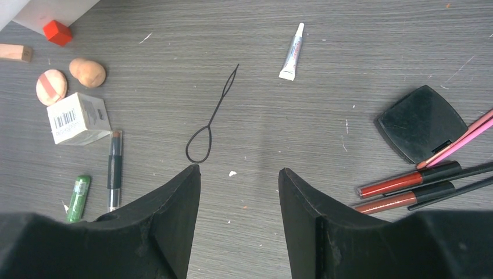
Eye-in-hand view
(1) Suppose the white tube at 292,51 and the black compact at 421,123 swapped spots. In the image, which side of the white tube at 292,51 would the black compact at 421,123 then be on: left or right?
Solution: Left.
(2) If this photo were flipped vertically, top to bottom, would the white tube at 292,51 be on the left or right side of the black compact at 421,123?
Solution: Left.
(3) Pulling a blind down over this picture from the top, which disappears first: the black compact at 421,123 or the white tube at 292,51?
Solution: The white tube.
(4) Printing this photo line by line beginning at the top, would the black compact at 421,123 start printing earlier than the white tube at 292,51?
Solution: No.
